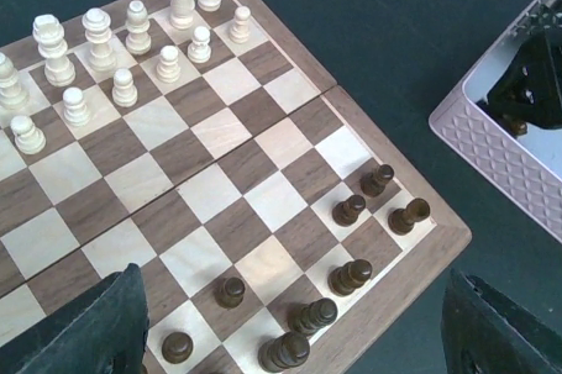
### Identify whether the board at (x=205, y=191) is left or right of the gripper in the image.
left

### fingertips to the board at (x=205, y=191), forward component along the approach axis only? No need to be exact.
18 centimetres

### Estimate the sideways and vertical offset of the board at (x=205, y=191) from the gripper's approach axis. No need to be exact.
left: 6 centimetres, down: 9 centimetres

